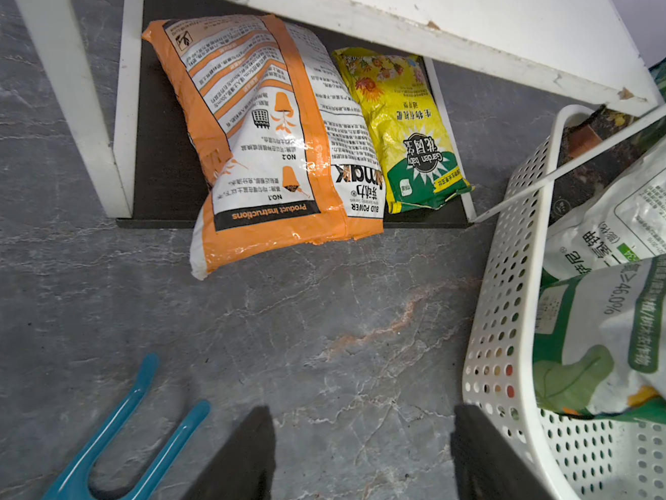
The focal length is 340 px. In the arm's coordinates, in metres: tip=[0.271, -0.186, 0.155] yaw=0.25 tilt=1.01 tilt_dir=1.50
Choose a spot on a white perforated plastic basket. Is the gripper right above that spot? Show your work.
White perforated plastic basket: at (637, 479)
Going straight down, the gripper lands at: (258, 419)
Error right in the image ≈ 0.333 m
Error up in the image ≈ -0.048 m
Image right, in the arm's axes = (cos(yaw), sin(yaw)) = (cos(0.25), sin(0.25)) = (0.969, 0.247)
Image up, in the arm's axes = (-sin(yaw), cos(yaw)) = (-0.247, 0.969)
Move = error right · image right + error up · image up = 0.333 · (0.969, 0.247) + (-0.048) · (-0.247, 0.969) = (0.335, 0.036) m
New position = tip + move = (0.271, -0.186) + (0.335, 0.036) = (0.606, -0.150) m
Distance to move = √(0.335² + 0.036²) = 0.337 m
Lined up (within 0.02 m)? 0.337 ≥ 0.02, so no
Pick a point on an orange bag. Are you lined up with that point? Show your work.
Orange bag: at (277, 125)
Going straight down, the gripper lands at: (258, 419)
Error right in the image ≈ -0.024 m, after correcting for the viewing angle (in raw pixels, the point is right of the landing spot)
Error up in the image ≈ 0.142 m
Image right, in the arm's axes = (cos(yaw), sin(yaw)) = (cos(0.25), sin(0.25)) = (0.969, 0.247)
Image up, in the arm's axes = (-sin(yaw), cos(yaw)) = (-0.247, 0.969)
Move = error right · image right + error up · image up = -0.024 · (0.969, 0.247) + 0.142 · (-0.247, 0.969) = (-0.058, 0.132) m
New position = tip + move = (0.271, -0.186) + (-0.058, 0.132) = (0.213, -0.054) m
Distance to move = √((-0.058)² + 0.132²) = 0.144 m
Lined up (within 0.02 m)? 0.144 ≥ 0.02, so no
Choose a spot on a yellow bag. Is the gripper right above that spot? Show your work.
Yellow bag: at (384, 80)
Going straight down, the gripper lands at: (258, 419)
Error right in the image ≈ 0.063 m
Error up in the image ≈ 0.240 m
Image right, in the arm's axes = (cos(yaw), sin(yaw)) = (cos(0.25), sin(0.25)) = (0.969, 0.247)
Image up, in the arm's axes = (-sin(yaw), cos(yaw)) = (-0.247, 0.969)
Move = error right · image right + error up · image up = 0.063 · (0.969, 0.247) + 0.240 · (-0.247, 0.969) = (0.002, 0.248) m
New position = tip + move = (0.271, -0.186) + (0.002, 0.248) = (0.273, 0.062) m
Distance to move = √(0.002² + 0.248²) = 0.248 m
Lined up (within 0.02 m)? 0.248 ≥ 0.02, so no
